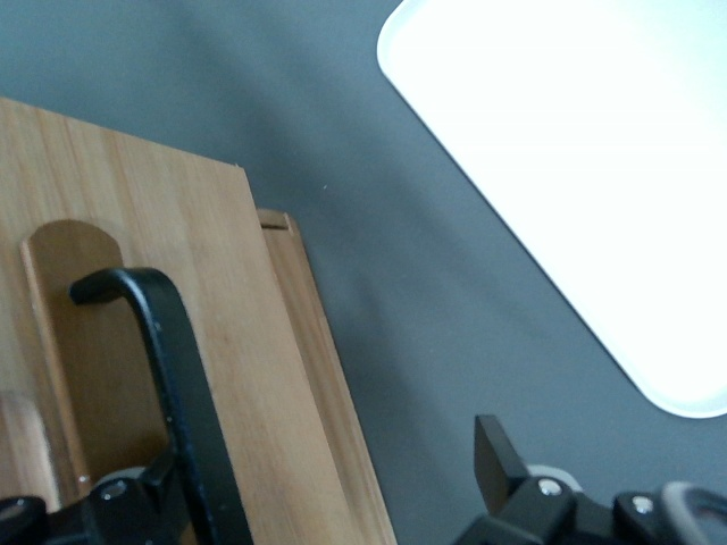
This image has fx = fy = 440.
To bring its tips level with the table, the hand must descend 8.9 in.
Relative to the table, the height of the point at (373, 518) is 1.0 in.
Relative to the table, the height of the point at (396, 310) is 0.0 in.
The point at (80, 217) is 10.1 in above the table.
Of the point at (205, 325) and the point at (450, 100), the point at (205, 325) is higher.
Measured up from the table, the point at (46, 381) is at 11.1 in.
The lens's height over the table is 14.2 in.
